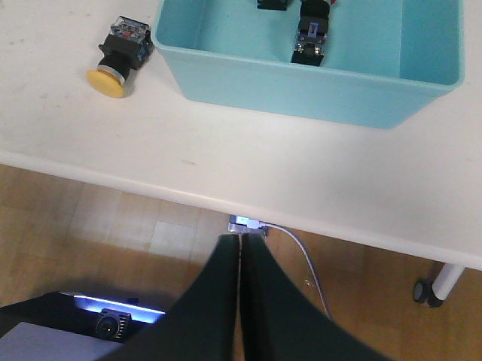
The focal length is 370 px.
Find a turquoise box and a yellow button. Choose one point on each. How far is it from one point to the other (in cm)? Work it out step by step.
Turquoise box: pixel (301, 79), depth ~ 29.7 cm
Yellow button: pixel (117, 61), depth ~ 36.9 cm
Gap in the image plane ~ 17.4 cm
Depth gap = 36.9 - 29.7 = 7.2 cm
Straight-line distance = sqrt(gap in the image plane**2 + depth gap**2) = sqrt(17.4**2 + 7.2**2) = 18.8 cm
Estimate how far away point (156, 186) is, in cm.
36.3
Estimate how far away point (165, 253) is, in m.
1.14
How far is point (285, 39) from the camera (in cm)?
40.2
